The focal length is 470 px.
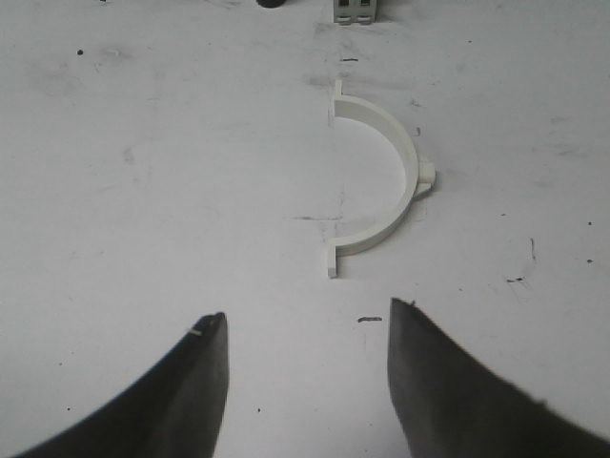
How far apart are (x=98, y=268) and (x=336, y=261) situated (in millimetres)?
167

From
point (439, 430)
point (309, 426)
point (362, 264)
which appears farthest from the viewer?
point (362, 264)

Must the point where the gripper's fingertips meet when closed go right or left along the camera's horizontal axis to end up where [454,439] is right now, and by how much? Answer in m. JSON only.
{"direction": "right", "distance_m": 0.020}

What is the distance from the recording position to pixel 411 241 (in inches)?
12.68

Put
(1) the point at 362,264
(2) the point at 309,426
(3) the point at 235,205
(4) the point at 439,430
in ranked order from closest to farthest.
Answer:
(4) the point at 439,430, (2) the point at 309,426, (1) the point at 362,264, (3) the point at 235,205

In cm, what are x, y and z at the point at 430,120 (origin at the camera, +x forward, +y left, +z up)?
(36.1, -9.8, 7.4)

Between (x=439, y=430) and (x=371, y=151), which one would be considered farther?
(x=371, y=151)

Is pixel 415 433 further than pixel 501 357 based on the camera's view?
No

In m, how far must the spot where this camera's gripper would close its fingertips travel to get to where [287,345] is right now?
0.19

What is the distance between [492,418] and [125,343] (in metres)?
0.28

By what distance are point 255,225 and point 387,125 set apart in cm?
12.1

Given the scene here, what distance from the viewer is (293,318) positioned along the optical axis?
30.7 cm

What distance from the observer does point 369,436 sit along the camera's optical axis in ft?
0.90

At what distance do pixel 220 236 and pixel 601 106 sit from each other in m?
0.30

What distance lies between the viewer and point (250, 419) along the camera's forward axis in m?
0.28

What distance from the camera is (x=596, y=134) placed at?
345mm

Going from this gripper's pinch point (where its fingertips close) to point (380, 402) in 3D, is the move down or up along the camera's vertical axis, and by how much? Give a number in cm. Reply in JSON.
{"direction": "down", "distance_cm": 7.8}

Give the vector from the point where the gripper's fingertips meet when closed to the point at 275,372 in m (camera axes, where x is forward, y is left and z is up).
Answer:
(0.177, 0.019, -0.064)

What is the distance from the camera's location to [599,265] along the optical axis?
305 millimetres

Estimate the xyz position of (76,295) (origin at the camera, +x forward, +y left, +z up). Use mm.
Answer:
(324, 154, -53)

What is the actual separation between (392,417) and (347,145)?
0.19 meters

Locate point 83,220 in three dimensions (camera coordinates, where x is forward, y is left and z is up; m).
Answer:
(0.348, 0.161, -0.002)

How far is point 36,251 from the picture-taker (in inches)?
13.40

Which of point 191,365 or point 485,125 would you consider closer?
point 191,365

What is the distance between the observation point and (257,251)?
328 mm

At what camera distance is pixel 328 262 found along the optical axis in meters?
0.31

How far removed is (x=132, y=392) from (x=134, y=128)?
33.3 cm
